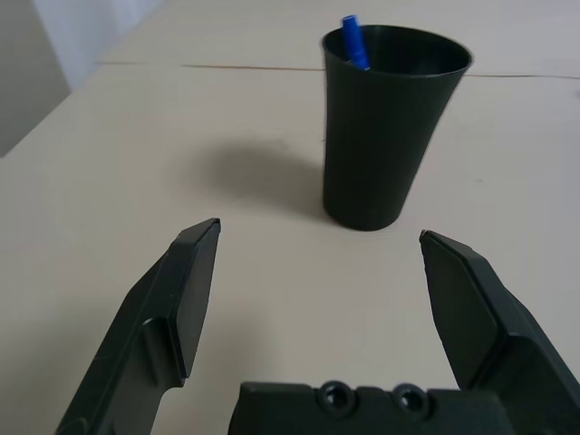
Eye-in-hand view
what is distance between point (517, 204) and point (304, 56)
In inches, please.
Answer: 12.6
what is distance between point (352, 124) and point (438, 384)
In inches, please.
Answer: 5.9
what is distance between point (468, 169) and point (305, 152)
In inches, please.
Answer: 5.4
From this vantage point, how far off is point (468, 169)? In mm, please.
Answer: 298
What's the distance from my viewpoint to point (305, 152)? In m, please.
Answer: 0.323
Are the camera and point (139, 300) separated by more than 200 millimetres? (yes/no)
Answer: No
